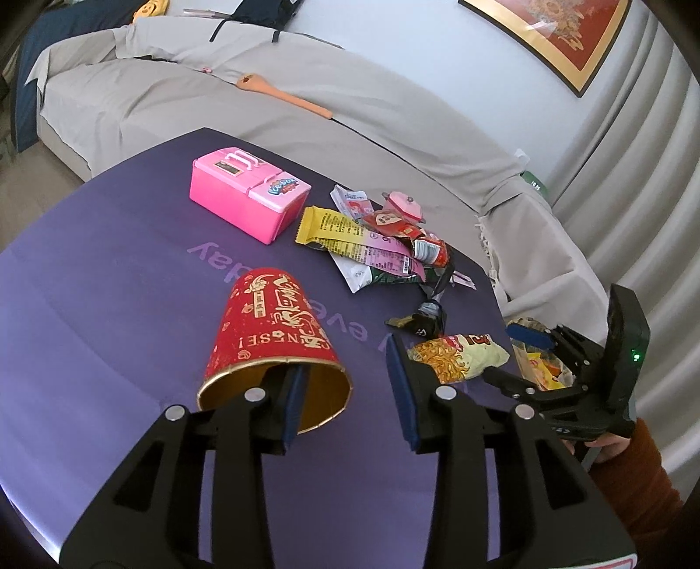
### Report the depth value at the red paper cup at [271, 328]. In centimeters, please. Just the number.
10.6

### distance from camera to the grey covered couch at [306, 109] in centimeters? Just the number.
78.5

### Depth reading at the orange spoon at [285, 94] in centimeters? Just the number.
79.8

### The pink toy pot at [404, 205] — depth in centimeters? Just the number.
40.0

### distance camera the container at [543, 372]
In centimeters, please. Just the number.
37.1

### What distance is pixel [215, 203] from the camera at in centimeters? Just the number.
23.3

### Where along the depth axis is the pink toy box at [245, 192], counting from the camera in centimeters? Just the number.
21.9

### I want to know how far pixel [323, 190] is from the camera. In centimeters, please. Just the number.
38.4

